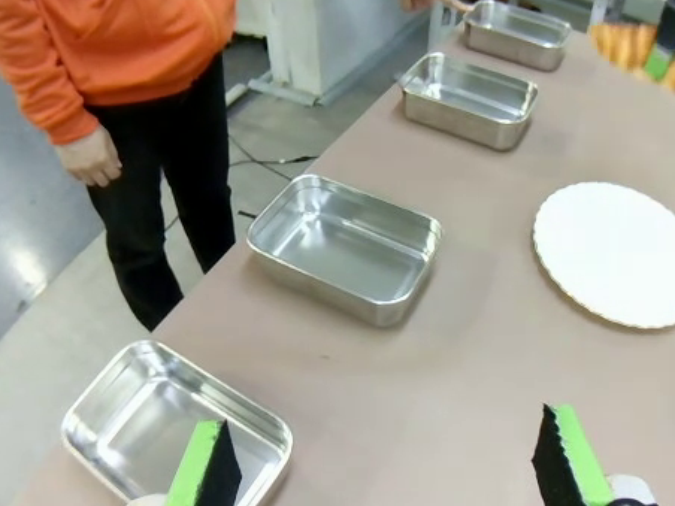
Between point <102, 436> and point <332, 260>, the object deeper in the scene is point <332, 260>.
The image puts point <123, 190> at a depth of 38.7 inches.
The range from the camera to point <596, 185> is 25.4 inches.
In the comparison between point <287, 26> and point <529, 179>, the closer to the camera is point <529, 179>.
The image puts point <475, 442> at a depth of 17.8 inches.
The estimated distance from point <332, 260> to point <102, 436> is 11.9 inches.
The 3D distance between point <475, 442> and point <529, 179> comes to 14.6 inches.
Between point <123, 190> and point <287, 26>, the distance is 56.1 inches.
